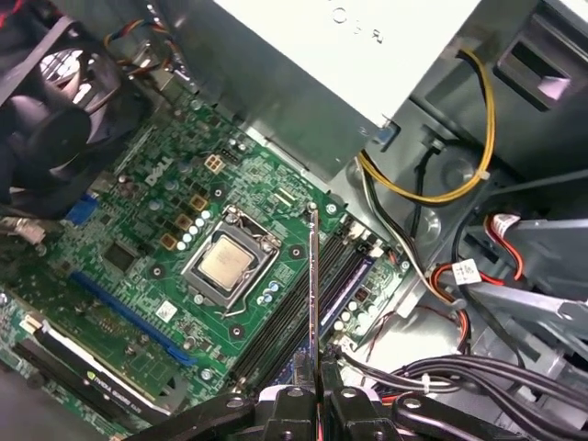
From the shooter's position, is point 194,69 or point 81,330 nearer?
point 81,330

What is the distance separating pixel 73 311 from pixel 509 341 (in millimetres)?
267

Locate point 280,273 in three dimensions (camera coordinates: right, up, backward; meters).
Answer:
(-0.009, -0.037, -0.280)

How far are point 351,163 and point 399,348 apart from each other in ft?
0.514

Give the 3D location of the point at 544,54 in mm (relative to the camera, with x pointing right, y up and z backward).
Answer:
(105, 71, -150)

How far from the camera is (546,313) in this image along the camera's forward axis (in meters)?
0.164

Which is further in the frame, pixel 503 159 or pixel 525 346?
pixel 503 159

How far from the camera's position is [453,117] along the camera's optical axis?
0.930 ft

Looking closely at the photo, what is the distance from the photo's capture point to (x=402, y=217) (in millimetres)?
298

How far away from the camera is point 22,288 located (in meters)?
0.208

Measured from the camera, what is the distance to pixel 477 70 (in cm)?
21.3

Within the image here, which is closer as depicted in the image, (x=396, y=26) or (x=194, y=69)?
(x=396, y=26)

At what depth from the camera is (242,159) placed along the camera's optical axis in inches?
11.09

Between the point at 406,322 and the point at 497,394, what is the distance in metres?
0.098

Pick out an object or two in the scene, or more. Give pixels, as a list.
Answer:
- ram (314,285)

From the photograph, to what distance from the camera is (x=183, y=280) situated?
27.6cm

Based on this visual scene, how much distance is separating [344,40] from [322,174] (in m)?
0.133

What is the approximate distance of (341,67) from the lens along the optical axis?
0.468 feet
